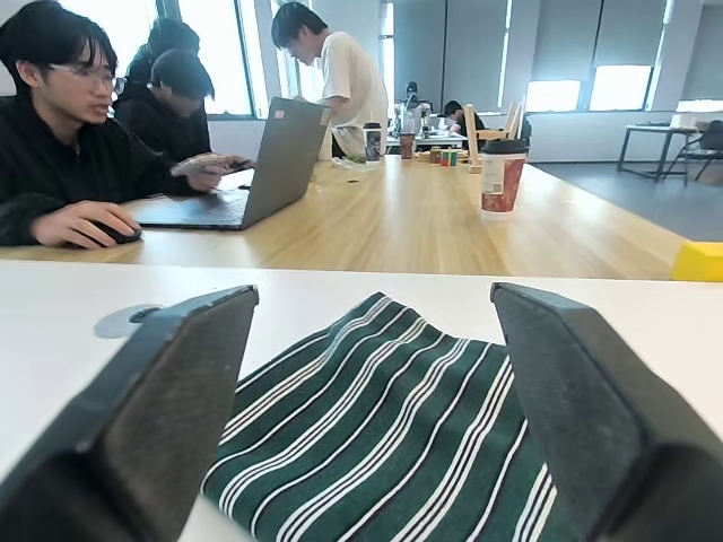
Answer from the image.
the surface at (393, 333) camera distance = 289 mm
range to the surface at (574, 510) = 69 mm
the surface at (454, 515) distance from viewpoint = 162 mm
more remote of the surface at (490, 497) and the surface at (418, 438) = The surface at (418, 438)
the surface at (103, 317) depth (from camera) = 336 mm
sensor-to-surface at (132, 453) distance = 54 mm
